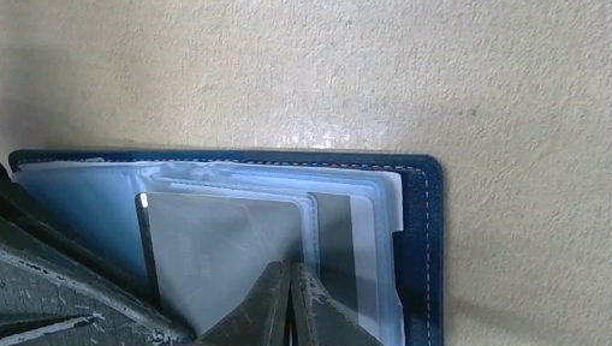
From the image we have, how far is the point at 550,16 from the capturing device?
4.43 inches

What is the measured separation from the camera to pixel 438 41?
0.124m

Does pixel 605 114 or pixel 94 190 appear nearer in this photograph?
pixel 605 114

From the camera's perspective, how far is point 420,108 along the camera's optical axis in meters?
0.131

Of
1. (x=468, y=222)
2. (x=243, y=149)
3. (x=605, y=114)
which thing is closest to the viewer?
(x=605, y=114)

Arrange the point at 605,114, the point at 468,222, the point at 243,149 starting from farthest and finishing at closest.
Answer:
the point at 243,149 → the point at 468,222 → the point at 605,114

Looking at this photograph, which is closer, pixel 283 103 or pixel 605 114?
pixel 605 114

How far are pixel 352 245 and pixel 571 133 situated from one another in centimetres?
6.1

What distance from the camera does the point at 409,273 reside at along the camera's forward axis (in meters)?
0.142

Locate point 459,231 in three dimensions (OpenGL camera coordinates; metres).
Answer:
(0.040, -0.015, -0.137)

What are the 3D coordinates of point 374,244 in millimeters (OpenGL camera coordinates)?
(18, -19, -141)

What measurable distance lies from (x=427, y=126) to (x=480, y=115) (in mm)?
13

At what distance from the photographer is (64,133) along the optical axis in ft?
0.621

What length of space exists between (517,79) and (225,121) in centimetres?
8.2

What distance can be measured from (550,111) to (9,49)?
0.179 meters

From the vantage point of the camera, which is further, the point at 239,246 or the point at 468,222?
the point at 239,246

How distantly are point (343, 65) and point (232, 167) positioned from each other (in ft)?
0.152

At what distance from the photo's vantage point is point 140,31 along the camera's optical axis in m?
0.160

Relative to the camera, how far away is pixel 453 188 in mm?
134

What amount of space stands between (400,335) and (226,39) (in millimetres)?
97

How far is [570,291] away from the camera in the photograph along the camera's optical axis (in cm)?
13.0

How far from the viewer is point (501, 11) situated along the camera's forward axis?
116 mm

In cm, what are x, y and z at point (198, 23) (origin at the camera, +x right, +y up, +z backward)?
(-3.1, 4.3, -15.0)
